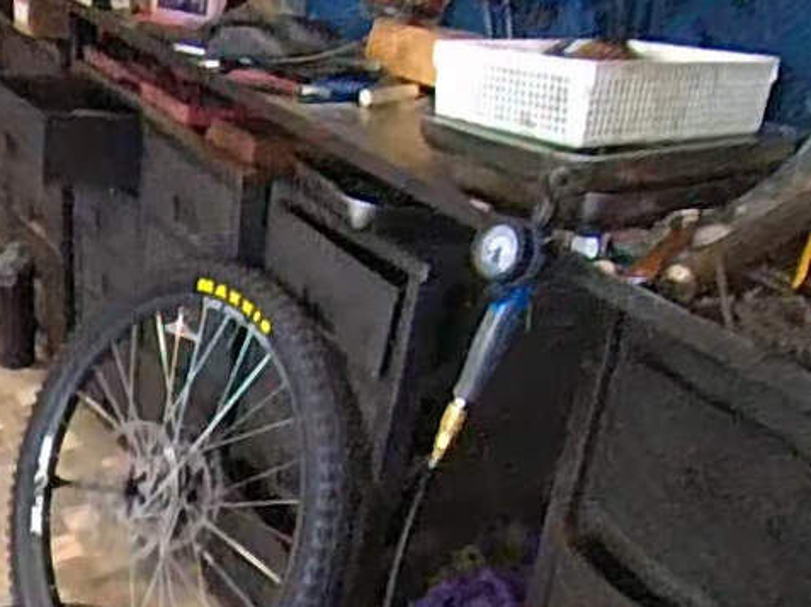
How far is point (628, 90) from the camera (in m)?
1.098
